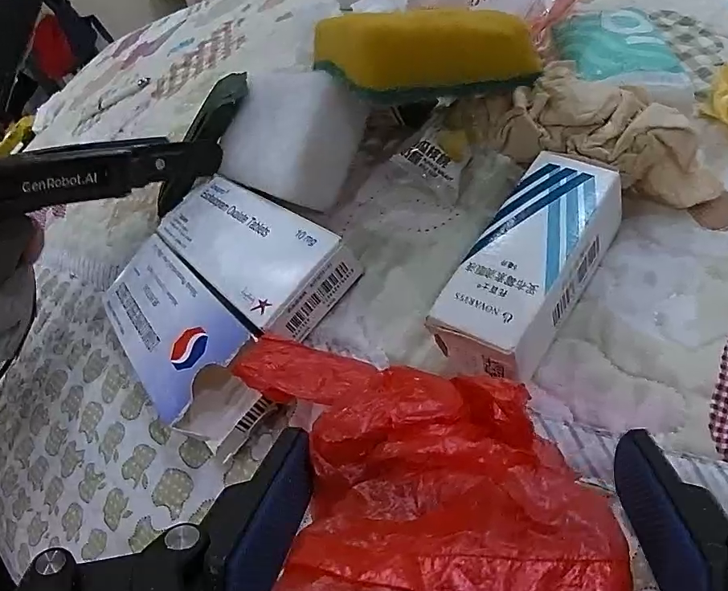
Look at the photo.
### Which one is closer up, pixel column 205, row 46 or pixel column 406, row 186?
Pixel column 406, row 186.

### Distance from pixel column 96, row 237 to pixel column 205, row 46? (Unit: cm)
28.1 centimetres.

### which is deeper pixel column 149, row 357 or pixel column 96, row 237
Pixel column 96, row 237.

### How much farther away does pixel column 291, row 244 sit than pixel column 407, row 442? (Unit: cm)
8.6 centimetres.

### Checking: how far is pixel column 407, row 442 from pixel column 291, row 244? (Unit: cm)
10.5 centimetres.

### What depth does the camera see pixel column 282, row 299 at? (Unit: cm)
16.9 centimetres.

